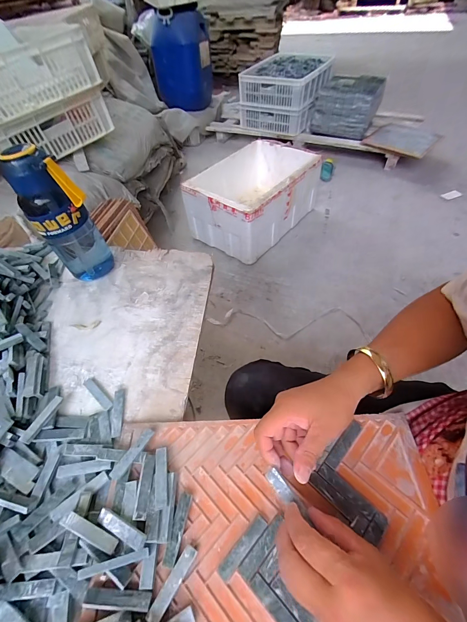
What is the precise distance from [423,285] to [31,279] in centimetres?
123.6

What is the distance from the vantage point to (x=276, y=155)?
4.506 feet

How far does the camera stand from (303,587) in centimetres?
21.0

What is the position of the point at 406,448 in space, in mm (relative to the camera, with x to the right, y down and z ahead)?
(201, 161, 328)

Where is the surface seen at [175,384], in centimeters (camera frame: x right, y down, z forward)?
(-8.4, 10.5, 40.6)

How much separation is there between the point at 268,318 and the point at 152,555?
0.779 meters

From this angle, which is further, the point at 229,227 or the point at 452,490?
the point at 229,227

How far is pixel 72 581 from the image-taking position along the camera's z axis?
27.5 cm

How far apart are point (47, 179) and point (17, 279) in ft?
0.649

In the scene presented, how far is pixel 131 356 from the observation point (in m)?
0.434

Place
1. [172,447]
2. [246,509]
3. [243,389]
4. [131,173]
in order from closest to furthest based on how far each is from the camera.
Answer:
1. [246,509]
2. [172,447]
3. [243,389]
4. [131,173]

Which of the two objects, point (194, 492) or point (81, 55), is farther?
point (81, 55)

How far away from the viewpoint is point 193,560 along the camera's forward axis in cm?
28.2

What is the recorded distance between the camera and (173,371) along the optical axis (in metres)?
0.417

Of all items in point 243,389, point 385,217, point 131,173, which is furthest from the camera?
point 385,217

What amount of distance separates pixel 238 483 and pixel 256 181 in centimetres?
139.7

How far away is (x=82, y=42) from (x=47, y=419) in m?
0.948

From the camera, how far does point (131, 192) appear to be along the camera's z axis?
3.538ft

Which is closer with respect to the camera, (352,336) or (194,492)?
(194,492)

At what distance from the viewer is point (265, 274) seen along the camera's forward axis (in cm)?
111.5

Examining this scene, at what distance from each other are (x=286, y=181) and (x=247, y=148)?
367 millimetres

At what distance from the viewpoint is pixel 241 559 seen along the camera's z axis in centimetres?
27.9

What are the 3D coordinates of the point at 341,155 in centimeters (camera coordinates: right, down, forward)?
(68.2, -98.9, 179.0)
